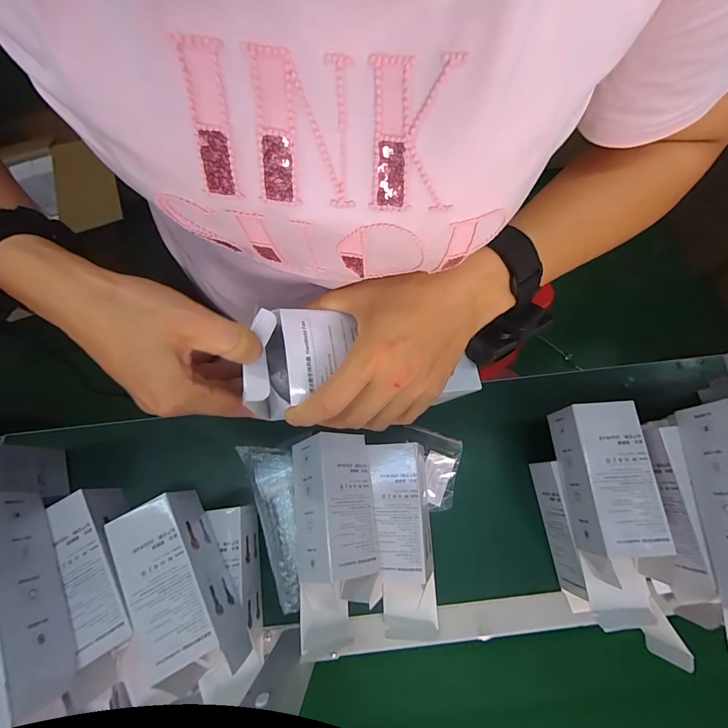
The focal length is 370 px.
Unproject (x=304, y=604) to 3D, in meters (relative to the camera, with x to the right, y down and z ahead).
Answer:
(-0.067, 0.274, 0.417)

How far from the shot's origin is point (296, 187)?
0.163 m

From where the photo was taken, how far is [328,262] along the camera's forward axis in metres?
0.214

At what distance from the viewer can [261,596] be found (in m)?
0.485

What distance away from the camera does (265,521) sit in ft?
1.533

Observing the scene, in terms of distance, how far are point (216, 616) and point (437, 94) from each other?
1.521 ft

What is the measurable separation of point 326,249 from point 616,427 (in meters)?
0.402

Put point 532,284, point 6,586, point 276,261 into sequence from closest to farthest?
point 276,261, point 532,284, point 6,586

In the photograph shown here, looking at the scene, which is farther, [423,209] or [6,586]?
[6,586]

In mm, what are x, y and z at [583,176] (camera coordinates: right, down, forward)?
(150, -128, 251)

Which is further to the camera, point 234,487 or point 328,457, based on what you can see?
point 234,487

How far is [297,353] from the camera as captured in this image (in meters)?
0.245

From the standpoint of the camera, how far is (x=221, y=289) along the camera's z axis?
31.5cm

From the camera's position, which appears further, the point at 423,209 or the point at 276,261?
the point at 276,261

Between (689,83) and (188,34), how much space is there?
24.8cm

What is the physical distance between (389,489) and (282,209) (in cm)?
37.9

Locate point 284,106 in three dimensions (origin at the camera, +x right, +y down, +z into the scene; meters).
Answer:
(-0.031, -0.102, 0.145)

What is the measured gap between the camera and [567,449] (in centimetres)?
44.2

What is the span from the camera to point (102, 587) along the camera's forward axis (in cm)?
36.9

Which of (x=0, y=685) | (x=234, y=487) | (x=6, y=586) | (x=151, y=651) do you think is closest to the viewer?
(x=0, y=685)

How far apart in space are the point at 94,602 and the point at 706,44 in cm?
61.7

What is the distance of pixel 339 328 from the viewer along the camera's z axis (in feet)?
0.869

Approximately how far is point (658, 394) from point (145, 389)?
28.23 inches
